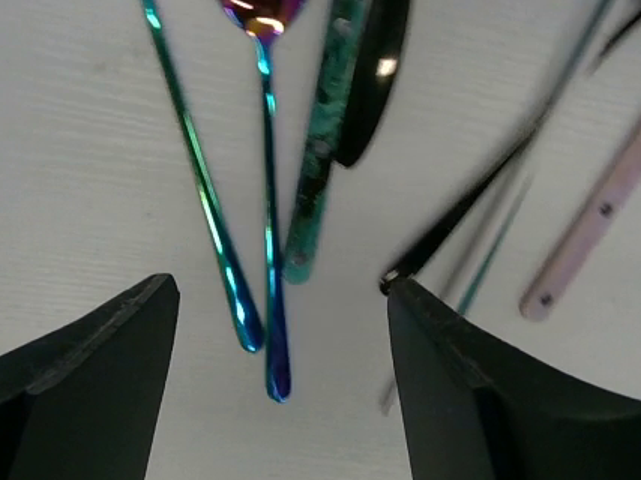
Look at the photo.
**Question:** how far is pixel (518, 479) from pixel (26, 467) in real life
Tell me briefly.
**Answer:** I'd say 58 millimetres.

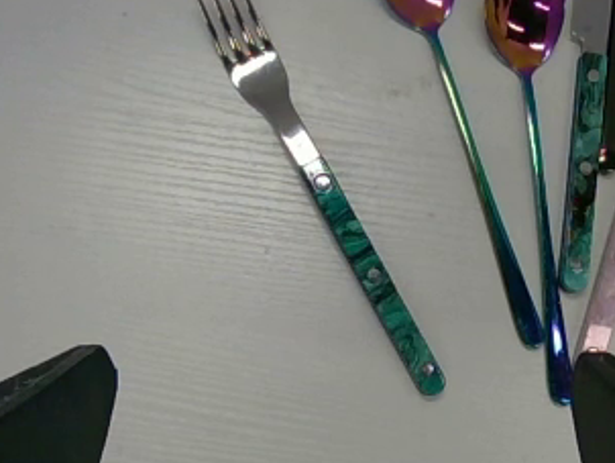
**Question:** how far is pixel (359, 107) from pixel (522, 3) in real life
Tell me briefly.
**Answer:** I'd say 86 millimetres.

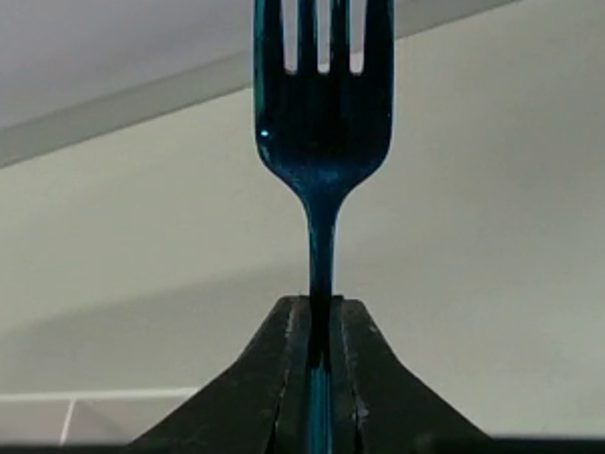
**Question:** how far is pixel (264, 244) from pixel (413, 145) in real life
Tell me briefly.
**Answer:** I'd say 85 millimetres.

